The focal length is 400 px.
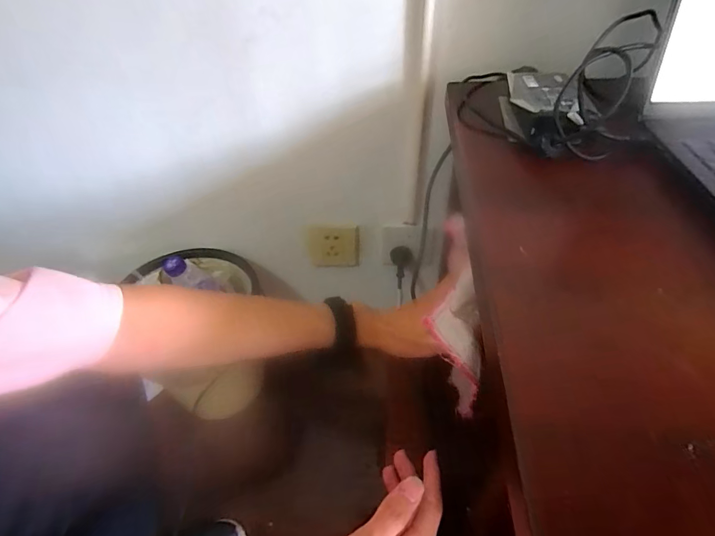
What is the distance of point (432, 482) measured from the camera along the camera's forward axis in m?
0.33

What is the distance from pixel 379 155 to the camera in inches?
23.69

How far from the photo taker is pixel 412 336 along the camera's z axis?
42.5cm

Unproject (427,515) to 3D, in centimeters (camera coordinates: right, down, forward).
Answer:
(5.3, 18.6, 30.6)

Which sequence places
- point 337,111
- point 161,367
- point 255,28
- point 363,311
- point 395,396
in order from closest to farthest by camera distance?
1. point 161,367
2. point 363,311
3. point 255,28
4. point 337,111
5. point 395,396

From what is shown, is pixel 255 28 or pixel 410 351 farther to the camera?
pixel 255 28

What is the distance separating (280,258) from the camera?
73.5 cm

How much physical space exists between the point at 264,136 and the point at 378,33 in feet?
0.76

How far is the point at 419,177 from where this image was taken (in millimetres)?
612

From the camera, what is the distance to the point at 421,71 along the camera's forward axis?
0.51 metres

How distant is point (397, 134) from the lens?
0.57 m

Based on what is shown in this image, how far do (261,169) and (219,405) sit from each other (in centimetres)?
48.6

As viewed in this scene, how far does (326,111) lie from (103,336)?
0.41 meters

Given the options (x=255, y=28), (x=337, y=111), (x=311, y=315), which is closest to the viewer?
(x=311, y=315)

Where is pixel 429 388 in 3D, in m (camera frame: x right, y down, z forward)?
(0.141, 0.236, 0.789)

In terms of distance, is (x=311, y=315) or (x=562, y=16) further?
(x=562, y=16)

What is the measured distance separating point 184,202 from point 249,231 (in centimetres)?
13.1

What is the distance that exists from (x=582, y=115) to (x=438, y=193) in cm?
27.9

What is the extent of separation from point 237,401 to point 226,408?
0.082ft

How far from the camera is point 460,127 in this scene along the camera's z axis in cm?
42.9

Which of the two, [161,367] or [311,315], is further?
[311,315]

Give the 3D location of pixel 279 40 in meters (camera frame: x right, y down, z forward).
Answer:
(-0.099, -0.290, 0.507)

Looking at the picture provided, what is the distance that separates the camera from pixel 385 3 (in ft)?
1.50
